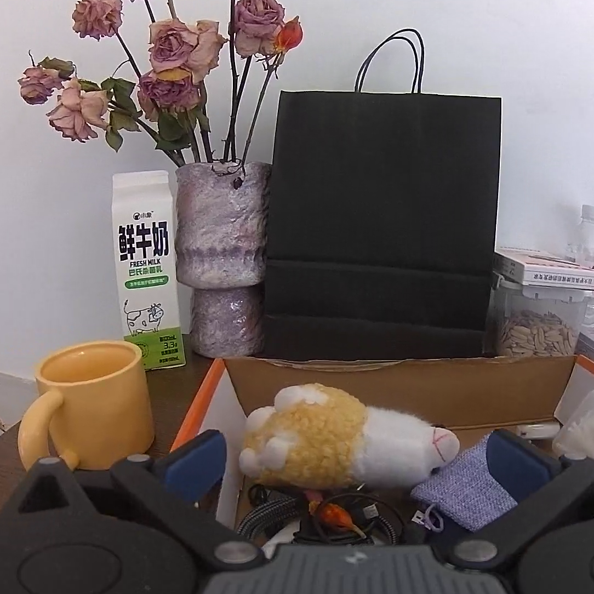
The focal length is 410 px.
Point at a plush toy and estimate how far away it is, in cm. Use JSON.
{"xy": [318, 439], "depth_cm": 20.4}
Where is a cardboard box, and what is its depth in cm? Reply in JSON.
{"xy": [473, 397], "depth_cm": 34.9}
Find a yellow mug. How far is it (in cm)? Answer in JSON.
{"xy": [92, 405], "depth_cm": 24.4}
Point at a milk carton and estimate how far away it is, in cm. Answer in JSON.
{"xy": [141, 194], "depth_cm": 39.4}
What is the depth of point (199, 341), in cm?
49.4
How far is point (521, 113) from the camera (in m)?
0.472
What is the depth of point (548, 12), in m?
0.416
